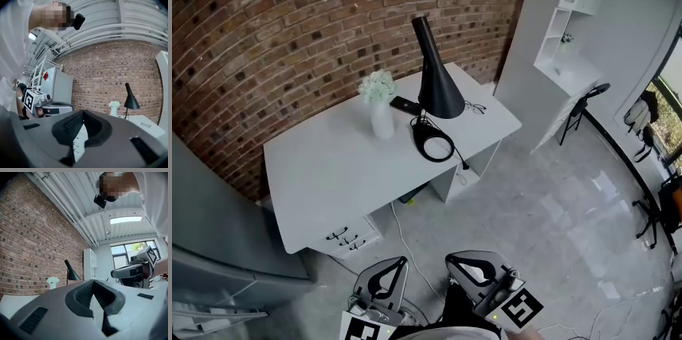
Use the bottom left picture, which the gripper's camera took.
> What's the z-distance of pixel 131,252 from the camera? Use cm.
approximately 225.4 cm
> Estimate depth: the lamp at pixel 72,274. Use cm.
approximately 52.0 cm
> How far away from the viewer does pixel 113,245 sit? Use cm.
approximately 276.1 cm
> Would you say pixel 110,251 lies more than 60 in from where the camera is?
yes
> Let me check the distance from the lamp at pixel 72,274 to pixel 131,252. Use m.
approximately 3.534 m
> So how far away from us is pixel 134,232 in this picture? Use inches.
approximately 73.1 in
